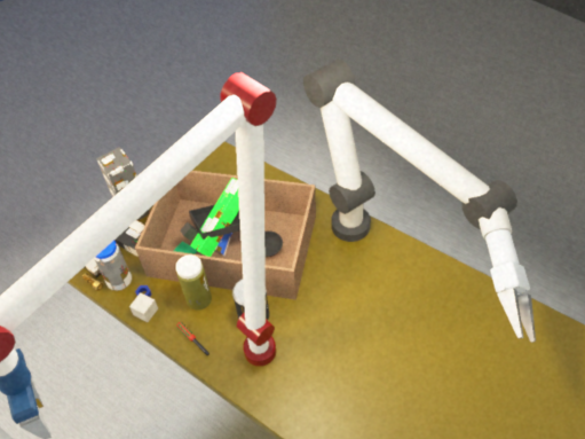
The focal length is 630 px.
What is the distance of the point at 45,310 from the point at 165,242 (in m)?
1.15

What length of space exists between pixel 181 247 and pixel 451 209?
1.48m

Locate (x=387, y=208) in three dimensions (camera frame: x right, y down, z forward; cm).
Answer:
(40.9, -4.9, 274.5)

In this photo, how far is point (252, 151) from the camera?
0.94 meters

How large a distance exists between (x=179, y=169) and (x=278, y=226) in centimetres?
80.8

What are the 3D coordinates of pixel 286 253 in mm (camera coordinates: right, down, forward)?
(-15, 86, 1576)

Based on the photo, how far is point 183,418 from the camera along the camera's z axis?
2195mm

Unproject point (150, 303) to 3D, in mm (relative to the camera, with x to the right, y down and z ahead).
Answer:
(-331, 195, 1459)

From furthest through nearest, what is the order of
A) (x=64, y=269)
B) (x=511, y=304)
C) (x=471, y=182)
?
(x=471, y=182), (x=511, y=304), (x=64, y=269)

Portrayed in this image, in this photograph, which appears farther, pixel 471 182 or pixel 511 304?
pixel 471 182

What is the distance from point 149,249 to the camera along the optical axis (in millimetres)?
1460

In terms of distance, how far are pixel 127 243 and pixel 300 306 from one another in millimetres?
472

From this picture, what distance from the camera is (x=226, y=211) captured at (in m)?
1.50

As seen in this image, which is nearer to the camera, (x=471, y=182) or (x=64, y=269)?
(x=64, y=269)

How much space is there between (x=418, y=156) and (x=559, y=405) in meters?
0.58

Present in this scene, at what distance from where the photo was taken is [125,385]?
228.3cm

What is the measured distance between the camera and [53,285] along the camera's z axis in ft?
2.53

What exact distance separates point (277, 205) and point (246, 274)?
497mm

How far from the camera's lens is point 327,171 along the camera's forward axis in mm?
2898

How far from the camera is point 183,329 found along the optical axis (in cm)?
144.1

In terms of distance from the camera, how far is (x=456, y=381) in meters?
1.35

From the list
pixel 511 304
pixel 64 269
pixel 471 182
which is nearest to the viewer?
pixel 64 269
